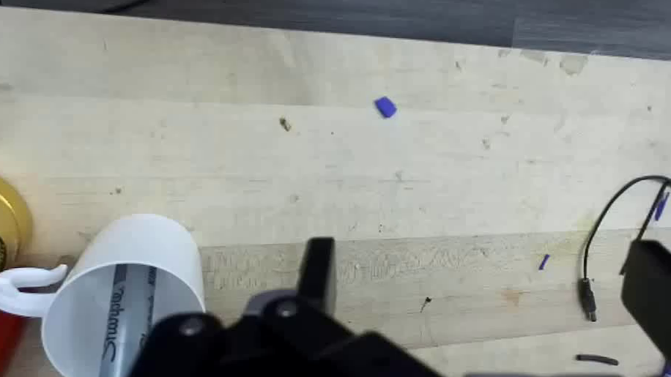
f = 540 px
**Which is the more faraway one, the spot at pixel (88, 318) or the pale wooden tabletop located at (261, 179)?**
the pale wooden tabletop located at (261, 179)

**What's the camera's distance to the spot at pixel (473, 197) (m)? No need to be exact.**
roughly 0.38 metres

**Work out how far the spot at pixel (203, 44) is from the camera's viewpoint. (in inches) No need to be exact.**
roughly 12 inches

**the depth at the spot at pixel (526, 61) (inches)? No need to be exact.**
roughly 14 inches

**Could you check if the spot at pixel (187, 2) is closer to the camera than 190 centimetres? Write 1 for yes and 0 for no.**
1

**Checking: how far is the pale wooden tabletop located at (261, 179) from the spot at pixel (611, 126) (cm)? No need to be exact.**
roughly 26 centimetres

